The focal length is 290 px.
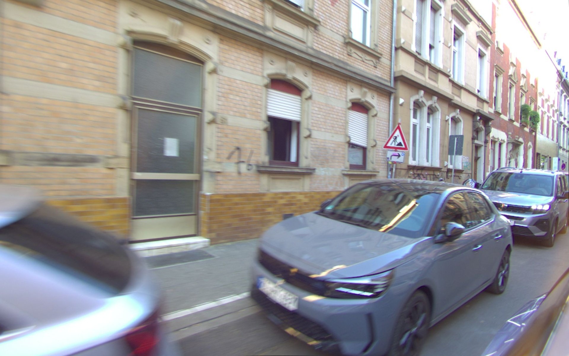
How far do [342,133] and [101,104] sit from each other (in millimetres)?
5558

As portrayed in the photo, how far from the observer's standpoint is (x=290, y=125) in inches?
293

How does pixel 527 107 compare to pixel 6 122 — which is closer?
pixel 6 122

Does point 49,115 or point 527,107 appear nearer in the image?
point 49,115

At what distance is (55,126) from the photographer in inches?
156

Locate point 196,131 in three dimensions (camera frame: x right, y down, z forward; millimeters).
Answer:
(-1562, -772, 5443)

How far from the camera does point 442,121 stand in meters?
11.6

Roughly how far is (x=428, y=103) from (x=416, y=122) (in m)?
0.75

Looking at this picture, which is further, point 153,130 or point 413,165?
point 413,165

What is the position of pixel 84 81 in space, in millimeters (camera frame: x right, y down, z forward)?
(-2797, -1276, 4181)

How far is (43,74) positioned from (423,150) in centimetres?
1087

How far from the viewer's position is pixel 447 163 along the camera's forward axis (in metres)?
11.9

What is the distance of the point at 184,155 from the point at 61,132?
178cm

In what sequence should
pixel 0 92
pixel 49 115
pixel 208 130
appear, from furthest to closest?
pixel 208 130, pixel 49 115, pixel 0 92

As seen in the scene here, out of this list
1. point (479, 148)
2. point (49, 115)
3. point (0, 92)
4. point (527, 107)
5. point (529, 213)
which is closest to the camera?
point (0, 92)

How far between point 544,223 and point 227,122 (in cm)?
742

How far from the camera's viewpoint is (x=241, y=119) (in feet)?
19.2

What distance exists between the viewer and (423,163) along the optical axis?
10822mm

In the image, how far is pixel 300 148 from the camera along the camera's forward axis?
7.13 meters

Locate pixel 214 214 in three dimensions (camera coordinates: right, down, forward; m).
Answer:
(-1.21, 0.70, 5.36)

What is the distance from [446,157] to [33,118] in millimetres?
12783

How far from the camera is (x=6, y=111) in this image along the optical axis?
3.65m

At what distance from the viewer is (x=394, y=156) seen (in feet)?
35.5
